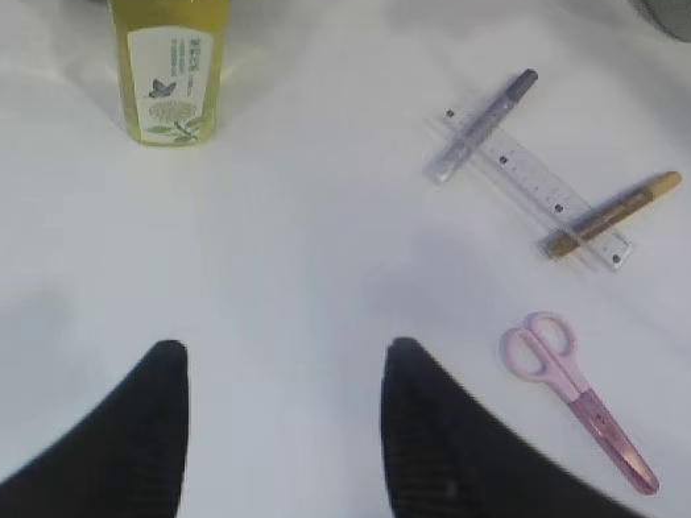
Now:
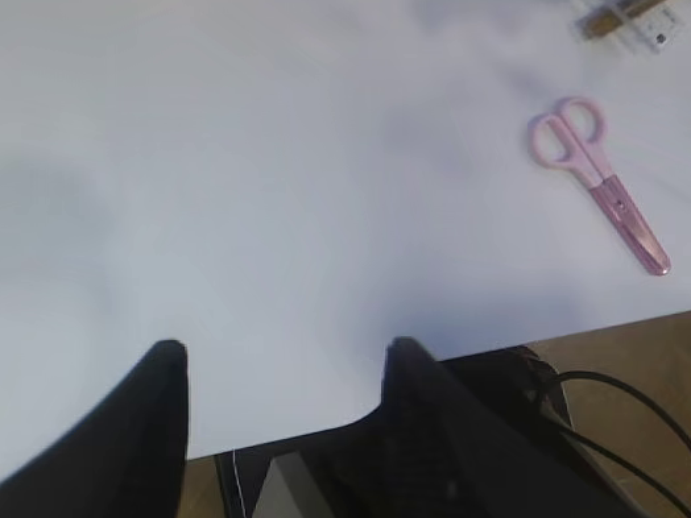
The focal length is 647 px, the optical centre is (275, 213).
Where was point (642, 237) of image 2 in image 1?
[626, 454]
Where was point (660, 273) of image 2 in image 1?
[649, 492]
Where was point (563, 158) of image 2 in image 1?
[540, 372]
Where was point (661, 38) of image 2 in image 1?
[616, 259]
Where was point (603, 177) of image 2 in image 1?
[580, 391]
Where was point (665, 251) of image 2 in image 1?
[649, 469]
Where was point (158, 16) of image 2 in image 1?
[155, 232]
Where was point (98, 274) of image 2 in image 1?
hidden
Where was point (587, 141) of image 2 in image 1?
[560, 355]
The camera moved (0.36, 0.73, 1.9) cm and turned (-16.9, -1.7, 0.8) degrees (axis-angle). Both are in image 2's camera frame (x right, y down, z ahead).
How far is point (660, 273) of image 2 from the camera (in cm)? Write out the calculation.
Same point in image 1: (649, 492)
Lens distortion: small
Corrected for the turn = (649, 492) rotated by (16.9, 1.7, -0.8) degrees = (648, 284)
Shift in x = 648 - 660 = -12 px
Pixels from centre = 648 - 275 = 373 px
Depth = (focal length * move right - pixels from centre * move ahead) / shift = (647 * 0.36 - 373 * 1.9) / (-12) = (232.92 - 708.7) / (-12) = -475.78 / (-12) = 39.6 cm
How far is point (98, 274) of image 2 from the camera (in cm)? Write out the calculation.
Same point in image 1: hidden, so can't triangulate
Depth ~ 36.2 cm
